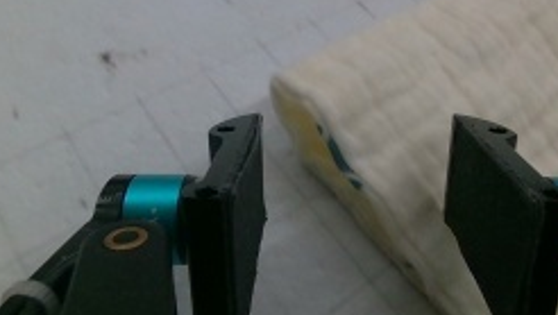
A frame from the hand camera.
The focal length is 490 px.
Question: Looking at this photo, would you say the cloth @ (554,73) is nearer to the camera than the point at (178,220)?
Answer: Nope

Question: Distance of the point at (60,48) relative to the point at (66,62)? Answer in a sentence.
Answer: The 3D distance between the point at (66,62) and the point at (60,48) comes to 6 mm.

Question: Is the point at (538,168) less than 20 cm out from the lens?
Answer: Yep

